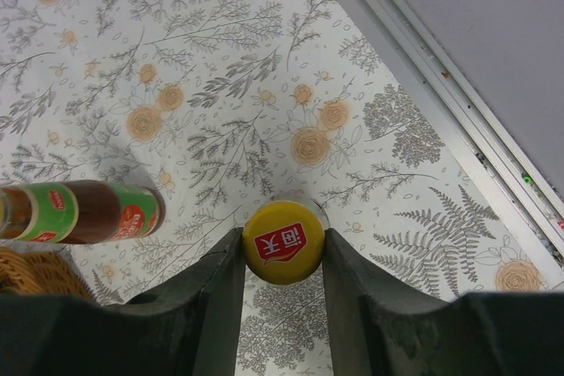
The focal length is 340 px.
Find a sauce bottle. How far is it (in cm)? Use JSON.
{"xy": [83, 211], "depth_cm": 23.9}
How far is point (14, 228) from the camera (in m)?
0.19
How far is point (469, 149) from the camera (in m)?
0.34
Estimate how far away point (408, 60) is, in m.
0.34
